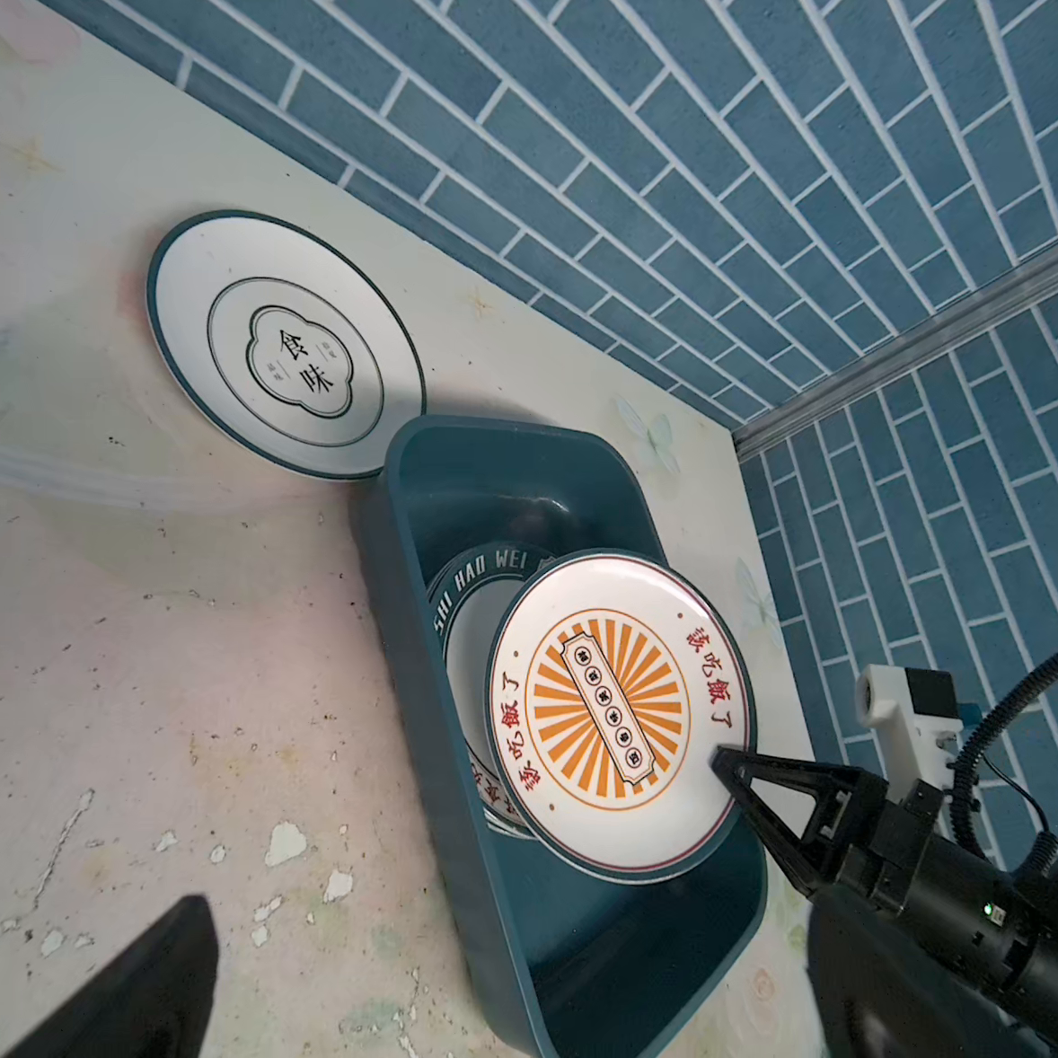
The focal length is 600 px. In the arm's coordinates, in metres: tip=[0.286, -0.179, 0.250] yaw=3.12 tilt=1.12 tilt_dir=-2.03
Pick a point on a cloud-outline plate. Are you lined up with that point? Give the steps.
Cloud-outline plate: pixel (291, 354)
Going straight down, the gripper lands at: (124, 920)
Gap right in the image ≈ 0.014 m
Gap up in the image ≈ 0.303 m
Image right, in the arm's axes = (cos(yaw), sin(yaw)) = (cos(3.12), sin(3.12)) = (-1.000, 0.022)
Image up, in the arm's axes = (-sin(yaw), cos(yaw)) = (-0.022, -1.000)
Move = gap right × image right + gap up × image up = 0.014 × (-1.000, 0.022) + 0.303 × (-0.022, -1.000) = (-0.021, -0.303) m
Goal = tip + move = (0.286, -0.179) + (-0.021, -0.303) = (0.265, -0.482) m
Length of the move = √((-0.021)² + (-0.303)²) = 0.304 m
Lined up (within 0.02 m)? 0.304 ≥ 0.02, so no
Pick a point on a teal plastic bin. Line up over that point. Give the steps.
Teal plastic bin: pixel (567, 960)
Going straight down, the gripper lands at: (124, 920)
Gap right in the image ≈ 0.259 m
Gap up in the image ≈ -0.024 m
Image right, in the arm's axes = (cos(yaw), sin(yaw)) = (cos(3.12), sin(3.12)) = (-1.000, 0.022)
Image up, in the arm's axes = (-sin(yaw), cos(yaw)) = (-0.022, -1.000)
Move = gap right × image right + gap up × image up = 0.259 × (-1.000, 0.022) + (-0.024) × (-0.022, -1.000) = (-0.258, 0.030) m
Goal = tip + move = (0.286, -0.179) + (-0.258, 0.030) = (0.028, -0.149) m
Length of the move = √((-0.258)² + 0.030²) = 0.260 m
Lined up to begin with (within 0.02 m)? 0.260 ≥ 0.02, so no
